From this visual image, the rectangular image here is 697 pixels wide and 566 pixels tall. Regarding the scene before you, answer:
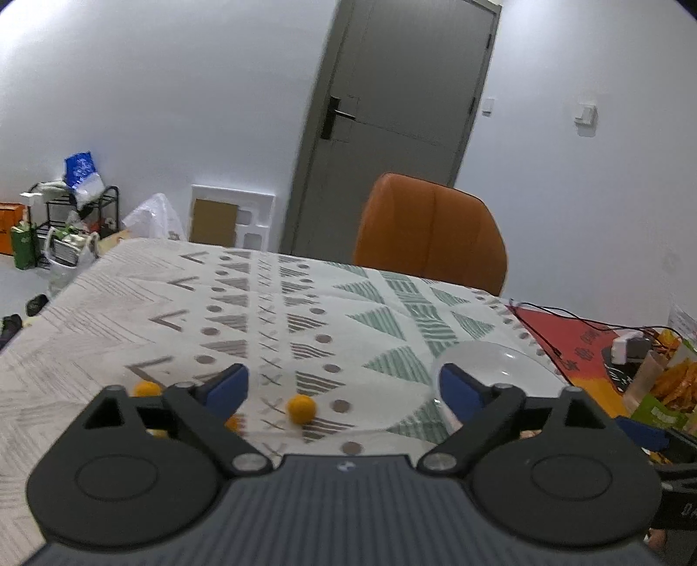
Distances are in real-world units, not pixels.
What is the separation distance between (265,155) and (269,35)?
65.4 cm

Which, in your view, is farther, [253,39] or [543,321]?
[253,39]

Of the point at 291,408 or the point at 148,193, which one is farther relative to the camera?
the point at 148,193

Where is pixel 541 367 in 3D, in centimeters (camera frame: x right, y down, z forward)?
(24.6, 9.7, 34.6)

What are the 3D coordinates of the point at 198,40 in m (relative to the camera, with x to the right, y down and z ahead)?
(-0.742, -1.259, 1.135)

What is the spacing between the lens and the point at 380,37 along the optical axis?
1.279 meters

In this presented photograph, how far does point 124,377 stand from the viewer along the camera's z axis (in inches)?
8.96

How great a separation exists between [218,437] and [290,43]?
1.736m

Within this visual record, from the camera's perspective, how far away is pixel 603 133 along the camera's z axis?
72.7cm

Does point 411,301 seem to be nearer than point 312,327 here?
No

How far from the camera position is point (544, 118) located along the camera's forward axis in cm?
101.9

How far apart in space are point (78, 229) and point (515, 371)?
73.51 inches

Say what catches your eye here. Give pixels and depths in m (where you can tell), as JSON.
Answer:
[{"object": "charger", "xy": [627, 346]}, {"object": "plate", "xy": [492, 357], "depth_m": 0.355}, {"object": "orange chair", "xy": [429, 233], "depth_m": 0.840}]

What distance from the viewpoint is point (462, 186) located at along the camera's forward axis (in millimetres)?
1655

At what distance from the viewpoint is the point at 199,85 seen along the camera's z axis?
126.6 cm

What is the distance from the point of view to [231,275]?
43.3 cm

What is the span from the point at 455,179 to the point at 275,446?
180.7 cm

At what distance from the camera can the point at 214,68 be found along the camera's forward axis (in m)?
1.236
